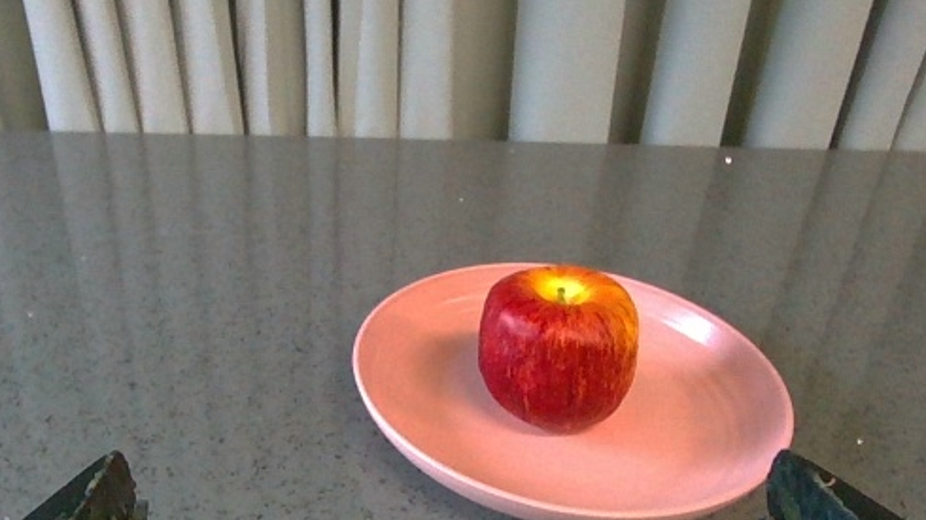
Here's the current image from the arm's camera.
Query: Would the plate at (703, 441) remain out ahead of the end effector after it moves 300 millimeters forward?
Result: No
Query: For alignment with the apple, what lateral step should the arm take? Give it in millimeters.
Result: 67 to the right
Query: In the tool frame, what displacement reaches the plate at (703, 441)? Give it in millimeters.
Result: 139 to the right; 150 down; 180 forward
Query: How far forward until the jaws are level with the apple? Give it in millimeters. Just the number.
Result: 176
